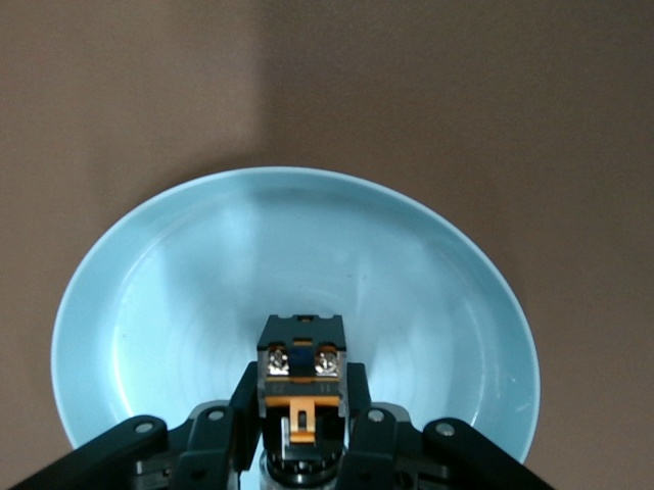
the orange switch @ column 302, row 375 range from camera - 13.3 cm
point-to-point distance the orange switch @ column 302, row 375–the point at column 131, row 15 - 13.4 cm
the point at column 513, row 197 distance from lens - 14.4 cm
